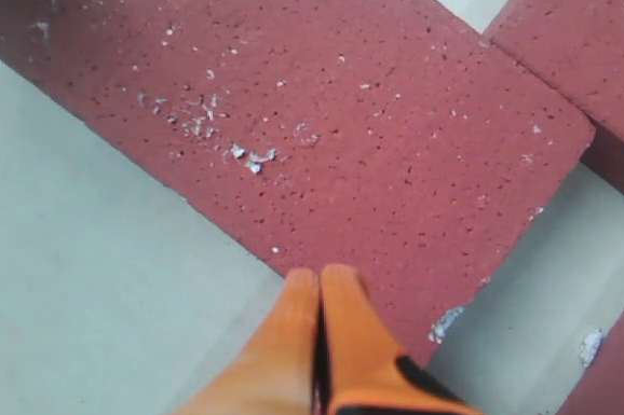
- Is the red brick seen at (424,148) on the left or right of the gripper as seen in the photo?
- Right.
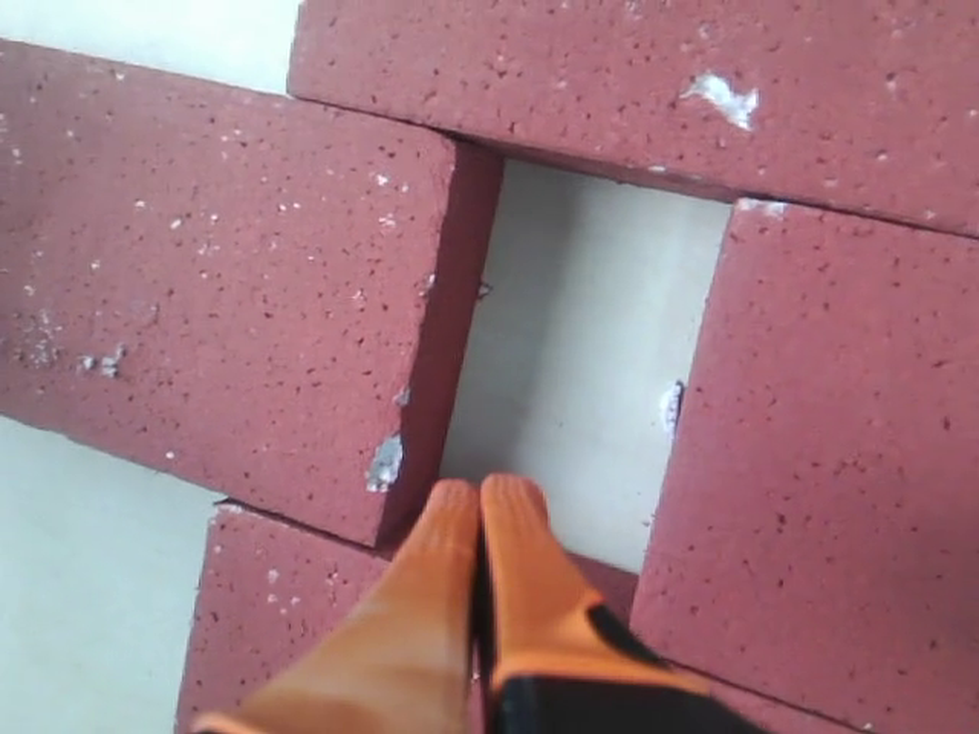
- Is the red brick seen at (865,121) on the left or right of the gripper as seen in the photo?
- Right.
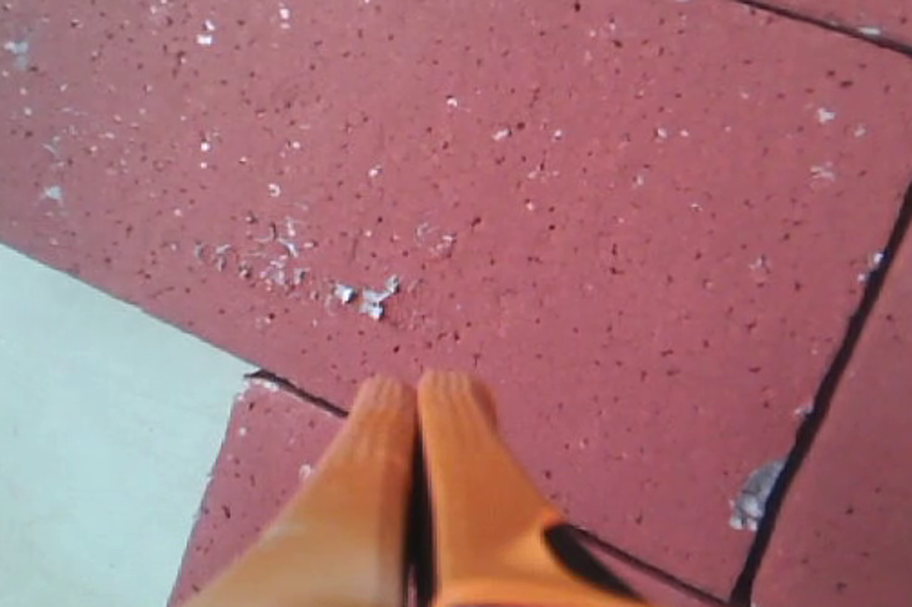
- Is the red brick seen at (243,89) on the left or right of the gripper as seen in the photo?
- Left.
